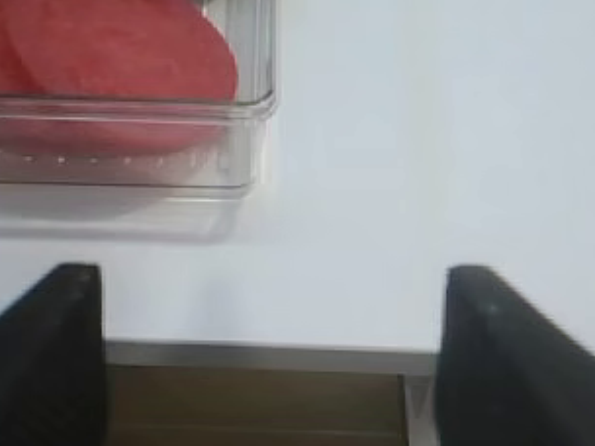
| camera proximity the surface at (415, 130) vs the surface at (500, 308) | the surface at (500, 308) |
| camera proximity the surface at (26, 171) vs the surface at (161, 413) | the surface at (26, 171) |
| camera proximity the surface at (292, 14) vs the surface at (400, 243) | the surface at (400, 243) |
